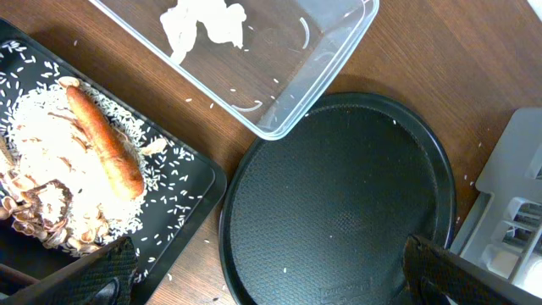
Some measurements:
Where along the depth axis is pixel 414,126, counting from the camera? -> 394 millimeters
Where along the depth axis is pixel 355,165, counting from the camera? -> 386 millimeters
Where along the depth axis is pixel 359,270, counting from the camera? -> 404 millimeters
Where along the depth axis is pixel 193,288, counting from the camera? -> 342 millimeters
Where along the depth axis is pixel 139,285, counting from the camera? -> 314 millimeters
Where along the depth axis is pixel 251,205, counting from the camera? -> 349 millimeters
